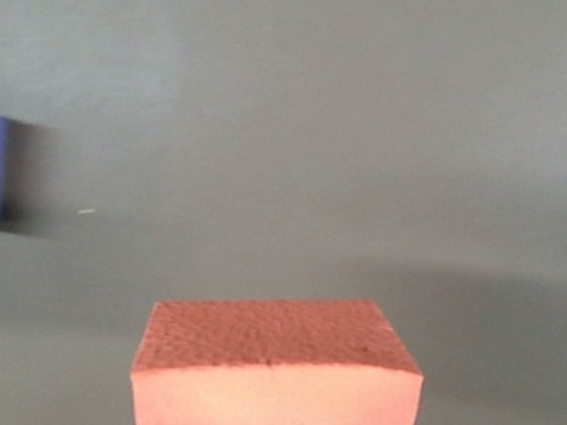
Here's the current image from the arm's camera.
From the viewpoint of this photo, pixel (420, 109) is 35.3 centimetres away.
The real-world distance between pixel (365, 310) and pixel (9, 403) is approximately 28.7 centimetres.
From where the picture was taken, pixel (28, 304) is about 37.8 centimetres away.
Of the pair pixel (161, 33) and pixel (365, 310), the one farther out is pixel (161, 33).
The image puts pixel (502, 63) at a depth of 34.8 centimetres.
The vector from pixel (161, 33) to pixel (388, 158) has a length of 13.6 centimetres.
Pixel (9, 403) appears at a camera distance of 38.5 centimetres.
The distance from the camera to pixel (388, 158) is 35.7 centimetres.
